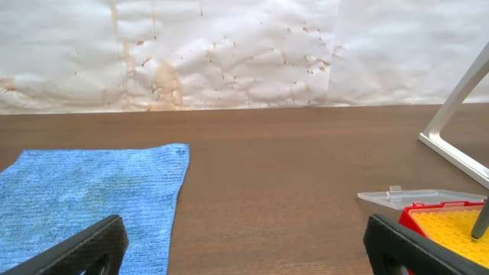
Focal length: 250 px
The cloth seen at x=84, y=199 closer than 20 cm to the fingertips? No.
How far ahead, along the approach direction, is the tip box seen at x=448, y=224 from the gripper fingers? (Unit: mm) About 112 mm.
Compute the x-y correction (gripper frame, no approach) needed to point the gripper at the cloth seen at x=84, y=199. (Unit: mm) 227 mm to the left, 153 mm down.
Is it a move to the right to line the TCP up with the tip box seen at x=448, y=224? Yes.
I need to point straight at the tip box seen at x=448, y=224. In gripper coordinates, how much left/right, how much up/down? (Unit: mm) 189 mm to the right, 101 mm down.
